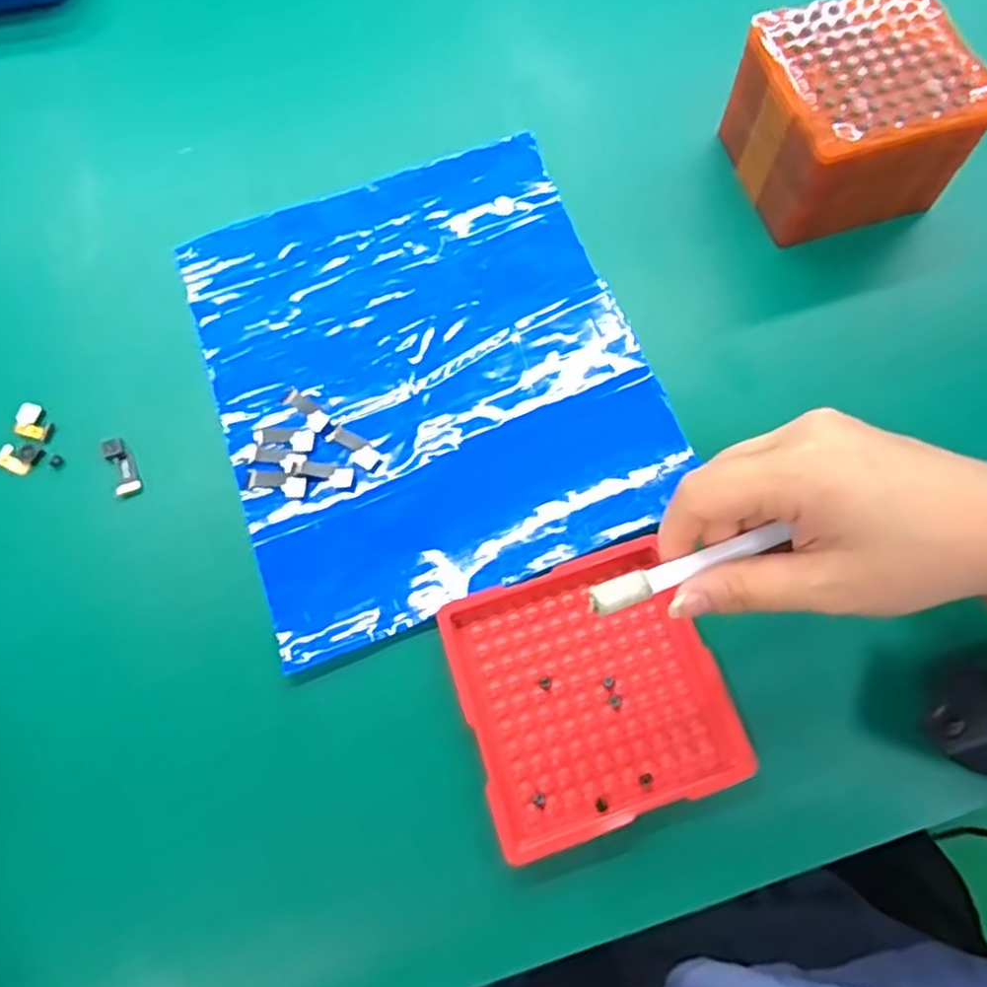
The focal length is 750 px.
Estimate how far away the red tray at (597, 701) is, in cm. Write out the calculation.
Edges: (535, 579), (629, 825)
True size ≈ 10.5 cm
Size in the image = √((629 - 535)² + (825 - 579)²) = 263 px
Distance from the camera = focal length × true size / size in the image = 750 × 10.5 / 263 = 29.9 cm
